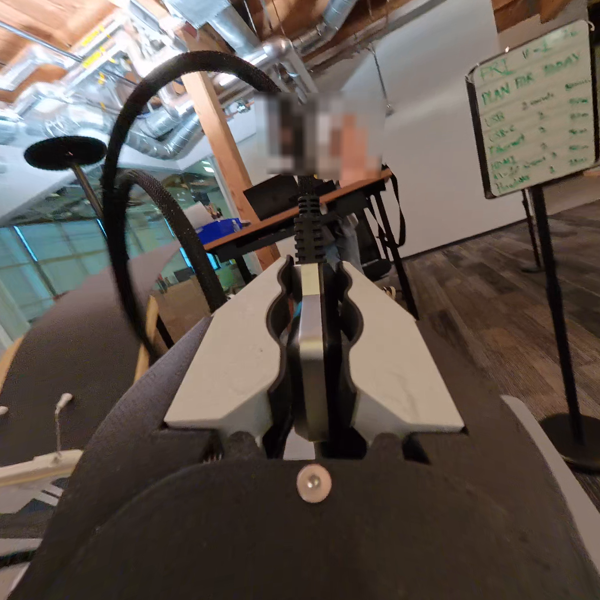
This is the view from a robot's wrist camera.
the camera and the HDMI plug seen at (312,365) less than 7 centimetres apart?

no

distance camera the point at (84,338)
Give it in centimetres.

45.6 centimetres

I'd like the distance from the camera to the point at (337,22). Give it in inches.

100.5 inches

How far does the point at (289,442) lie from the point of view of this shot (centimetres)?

47.8 centimetres

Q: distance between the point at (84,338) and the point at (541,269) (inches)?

115.1 inches

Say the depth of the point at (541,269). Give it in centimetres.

220.3 centimetres

